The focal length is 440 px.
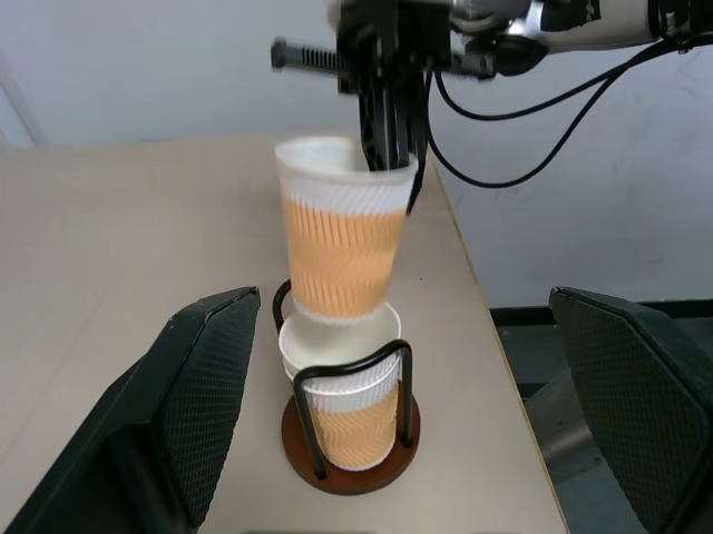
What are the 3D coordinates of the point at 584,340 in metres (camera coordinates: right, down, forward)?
(0.046, 0.015, 0.089)

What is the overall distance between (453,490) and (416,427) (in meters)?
0.047

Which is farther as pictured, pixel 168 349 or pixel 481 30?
pixel 481 30

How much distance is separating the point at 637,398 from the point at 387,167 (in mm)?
178

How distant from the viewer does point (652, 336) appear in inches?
2.77

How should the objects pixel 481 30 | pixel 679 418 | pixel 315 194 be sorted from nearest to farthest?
pixel 679 418, pixel 315 194, pixel 481 30

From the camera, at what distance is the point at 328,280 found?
0.745 ft

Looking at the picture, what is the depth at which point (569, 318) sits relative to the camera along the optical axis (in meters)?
0.097

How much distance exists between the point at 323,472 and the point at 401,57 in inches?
9.89

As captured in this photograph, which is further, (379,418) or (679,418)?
(379,418)

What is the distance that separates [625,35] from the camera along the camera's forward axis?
0.304m

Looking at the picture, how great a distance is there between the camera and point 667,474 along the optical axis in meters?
0.064

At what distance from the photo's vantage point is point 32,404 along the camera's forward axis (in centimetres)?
36.1

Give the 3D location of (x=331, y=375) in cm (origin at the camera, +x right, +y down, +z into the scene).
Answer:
(-1.3, 5.2, 21.8)

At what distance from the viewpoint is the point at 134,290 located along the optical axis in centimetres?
45.7

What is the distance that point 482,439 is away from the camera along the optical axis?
1.032 ft

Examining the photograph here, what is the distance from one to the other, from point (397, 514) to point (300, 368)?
126mm

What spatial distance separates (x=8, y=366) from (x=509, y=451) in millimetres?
433

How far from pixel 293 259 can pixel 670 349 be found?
0.187 m

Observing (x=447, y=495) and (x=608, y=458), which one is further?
(x=447, y=495)

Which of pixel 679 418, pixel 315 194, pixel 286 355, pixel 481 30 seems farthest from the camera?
pixel 481 30

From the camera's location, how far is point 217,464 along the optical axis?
0.077m

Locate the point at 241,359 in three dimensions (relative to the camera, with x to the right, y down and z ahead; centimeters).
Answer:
(-2.4, 1.8, 9.0)
